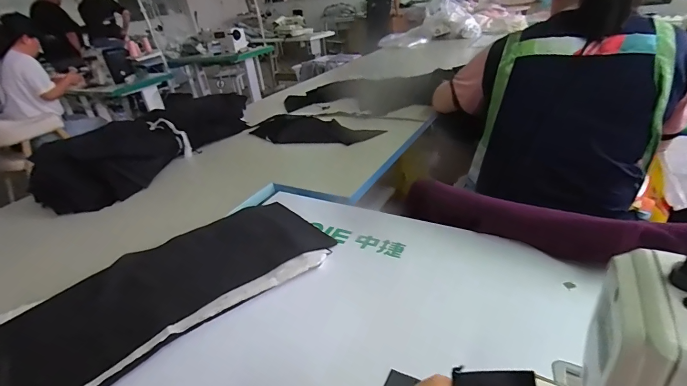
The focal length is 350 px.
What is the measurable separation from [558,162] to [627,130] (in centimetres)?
13.1

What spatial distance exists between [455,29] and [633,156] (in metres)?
2.071

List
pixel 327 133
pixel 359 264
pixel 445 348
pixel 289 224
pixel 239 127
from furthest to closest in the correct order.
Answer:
pixel 239 127 > pixel 327 133 > pixel 289 224 > pixel 359 264 > pixel 445 348

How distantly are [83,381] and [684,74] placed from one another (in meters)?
1.085

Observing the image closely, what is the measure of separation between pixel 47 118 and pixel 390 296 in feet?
8.520

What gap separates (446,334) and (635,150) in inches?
23.81

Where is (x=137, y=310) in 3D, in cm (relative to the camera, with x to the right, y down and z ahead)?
(-28.5, 16.2, 47.8)

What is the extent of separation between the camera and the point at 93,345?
1.439 ft

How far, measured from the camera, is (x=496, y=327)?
0.432 meters

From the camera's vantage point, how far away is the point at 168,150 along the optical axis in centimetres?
98.1

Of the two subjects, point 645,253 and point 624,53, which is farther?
point 624,53

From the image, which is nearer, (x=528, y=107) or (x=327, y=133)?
(x=528, y=107)

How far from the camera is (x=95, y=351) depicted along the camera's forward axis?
0.434m

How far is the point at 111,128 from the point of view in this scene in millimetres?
929

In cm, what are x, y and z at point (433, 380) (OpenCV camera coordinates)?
(7.6, 15.9, 29.9)

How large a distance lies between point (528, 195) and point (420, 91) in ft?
2.761

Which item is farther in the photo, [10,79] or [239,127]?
[10,79]

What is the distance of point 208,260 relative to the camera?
1.836 feet

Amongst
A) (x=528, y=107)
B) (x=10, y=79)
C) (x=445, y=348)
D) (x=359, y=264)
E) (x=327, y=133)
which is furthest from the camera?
(x=10, y=79)

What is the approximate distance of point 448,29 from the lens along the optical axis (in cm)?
251.7

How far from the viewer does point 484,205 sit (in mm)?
576

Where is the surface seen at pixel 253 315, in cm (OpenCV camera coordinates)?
(-12.4, 16.8, 47.9)

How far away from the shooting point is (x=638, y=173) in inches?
28.80
